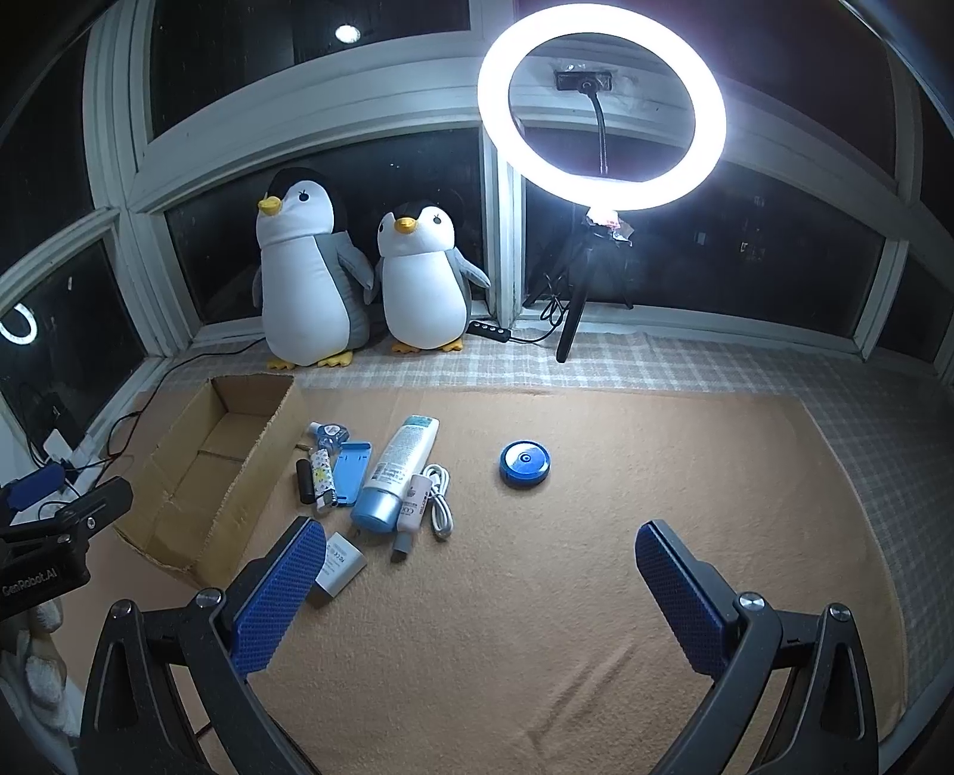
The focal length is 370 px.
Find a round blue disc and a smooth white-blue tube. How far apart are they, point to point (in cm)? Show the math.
Round blue disc: pixel (525, 465), depth ≈ 35.6 cm
Smooth white-blue tube: pixel (397, 471), depth ≈ 33.8 cm
Difference in the image plane ≈ 12.2 cm
Depth difference = 35.6 − 33.8 = 1.8 cm
Distance = √(difference in the image plane² + depth difference²) = √(12.2² + 1.8²) = 12.3 cm
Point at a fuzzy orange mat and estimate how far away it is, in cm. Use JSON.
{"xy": [597, 597], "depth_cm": 26.6}
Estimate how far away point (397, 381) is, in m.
0.489
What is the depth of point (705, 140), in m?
0.242
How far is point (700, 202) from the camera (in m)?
0.439
